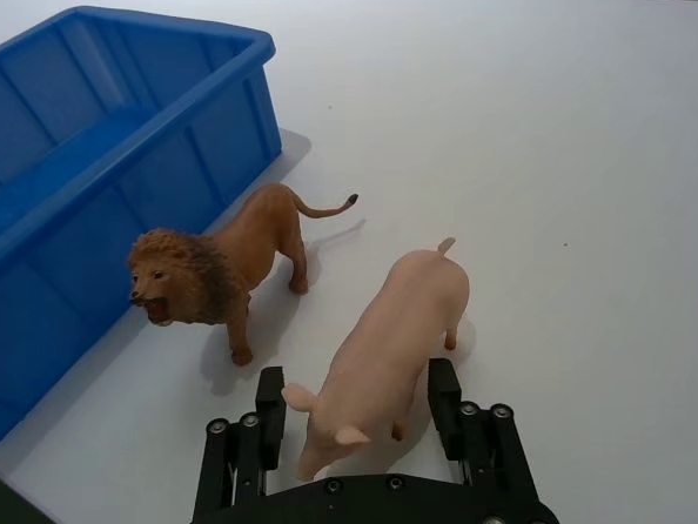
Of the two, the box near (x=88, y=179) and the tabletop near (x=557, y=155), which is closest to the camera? box
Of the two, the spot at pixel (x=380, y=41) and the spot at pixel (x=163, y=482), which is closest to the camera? spot at pixel (x=163, y=482)
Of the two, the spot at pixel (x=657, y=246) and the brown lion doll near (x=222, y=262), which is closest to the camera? brown lion doll near (x=222, y=262)
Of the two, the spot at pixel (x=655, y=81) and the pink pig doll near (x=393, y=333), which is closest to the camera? pink pig doll near (x=393, y=333)
